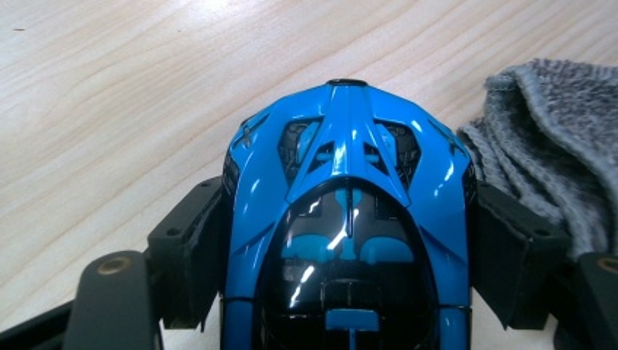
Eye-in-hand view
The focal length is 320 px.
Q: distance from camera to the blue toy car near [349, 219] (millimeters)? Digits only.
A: 75
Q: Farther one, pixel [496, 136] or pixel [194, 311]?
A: pixel [496, 136]
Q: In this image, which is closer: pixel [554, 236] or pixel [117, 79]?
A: pixel [554, 236]
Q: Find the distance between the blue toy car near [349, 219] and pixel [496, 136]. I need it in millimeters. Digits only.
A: 74
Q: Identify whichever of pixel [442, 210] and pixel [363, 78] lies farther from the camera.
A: pixel [363, 78]
